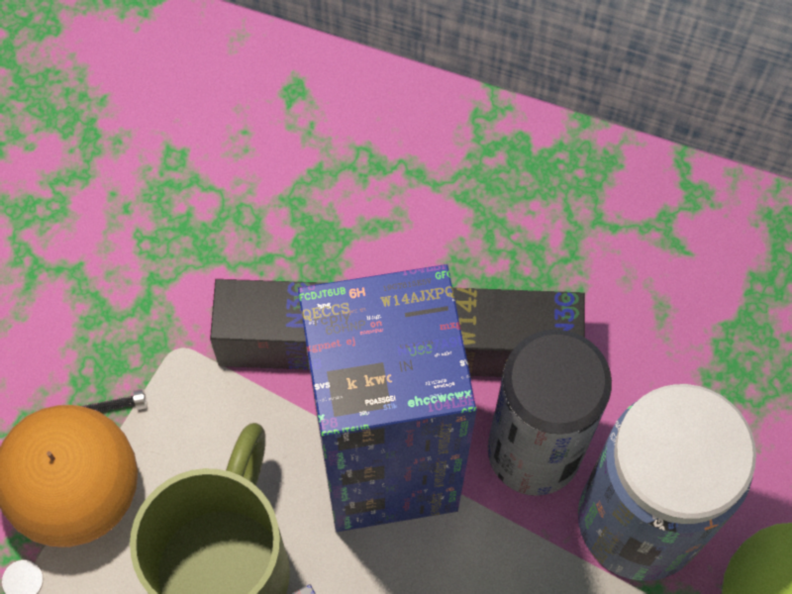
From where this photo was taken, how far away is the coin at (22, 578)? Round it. I'd estimate 86cm.
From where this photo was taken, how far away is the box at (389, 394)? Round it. I'd estimate 69cm.
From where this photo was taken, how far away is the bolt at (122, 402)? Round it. I'd estimate 89cm.
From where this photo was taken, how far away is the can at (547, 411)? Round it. I'd estimate 75cm.
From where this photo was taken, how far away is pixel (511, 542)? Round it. I'd estimate 87cm.
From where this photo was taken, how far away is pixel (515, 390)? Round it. I'd estimate 76cm.
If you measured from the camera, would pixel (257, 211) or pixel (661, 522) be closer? Pixel (661, 522) is closer to the camera.
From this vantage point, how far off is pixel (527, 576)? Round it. Somewhere near 86cm.
